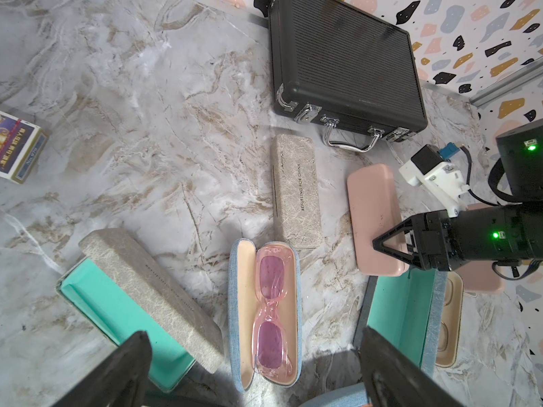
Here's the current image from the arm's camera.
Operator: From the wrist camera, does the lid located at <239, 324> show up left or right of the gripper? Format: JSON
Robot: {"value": "left"}
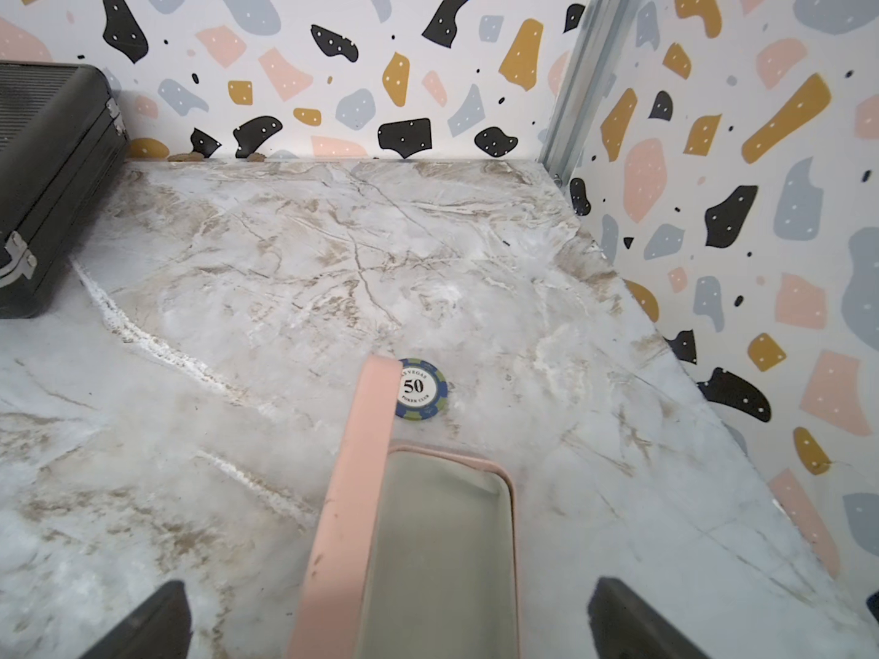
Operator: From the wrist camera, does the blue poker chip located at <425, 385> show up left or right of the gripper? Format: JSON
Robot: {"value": "right"}
